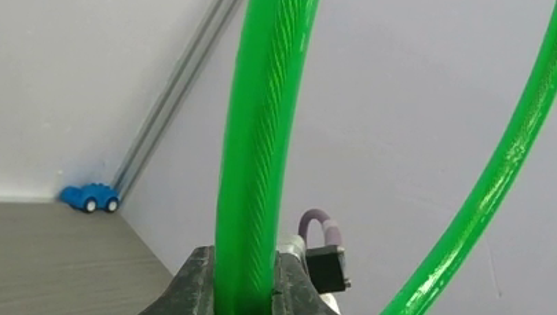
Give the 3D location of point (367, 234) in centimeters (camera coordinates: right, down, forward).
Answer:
(12.2, 10.7, 82.3)

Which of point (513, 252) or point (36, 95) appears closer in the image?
point (513, 252)

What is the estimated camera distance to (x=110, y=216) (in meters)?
0.996

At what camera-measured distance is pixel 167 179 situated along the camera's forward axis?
40.11 inches

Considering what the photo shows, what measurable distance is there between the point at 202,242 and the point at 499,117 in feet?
1.604

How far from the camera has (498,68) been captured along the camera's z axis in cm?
75.9

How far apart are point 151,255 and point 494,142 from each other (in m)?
0.553

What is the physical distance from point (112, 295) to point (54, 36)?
1.190ft

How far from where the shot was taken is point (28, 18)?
756mm

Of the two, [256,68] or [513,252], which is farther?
[513,252]

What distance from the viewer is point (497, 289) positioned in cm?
73.2

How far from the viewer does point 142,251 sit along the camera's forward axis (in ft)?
3.163

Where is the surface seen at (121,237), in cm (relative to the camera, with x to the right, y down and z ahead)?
(-25.8, 13.1, 96.1)

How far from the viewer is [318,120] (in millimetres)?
881

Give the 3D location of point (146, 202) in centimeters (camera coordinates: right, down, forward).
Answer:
(-23.3, 8.0, 103.4)

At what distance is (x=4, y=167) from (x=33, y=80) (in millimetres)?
144

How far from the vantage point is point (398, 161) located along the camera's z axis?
81.3cm

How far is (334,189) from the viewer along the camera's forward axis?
0.856 metres

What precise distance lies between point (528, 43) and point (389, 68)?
176 mm

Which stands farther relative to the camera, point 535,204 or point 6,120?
point 6,120

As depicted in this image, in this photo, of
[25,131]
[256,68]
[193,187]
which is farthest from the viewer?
[193,187]

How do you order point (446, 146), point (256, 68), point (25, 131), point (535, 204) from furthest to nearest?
point (25, 131) → point (446, 146) → point (535, 204) → point (256, 68)

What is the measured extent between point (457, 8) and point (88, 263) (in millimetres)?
617
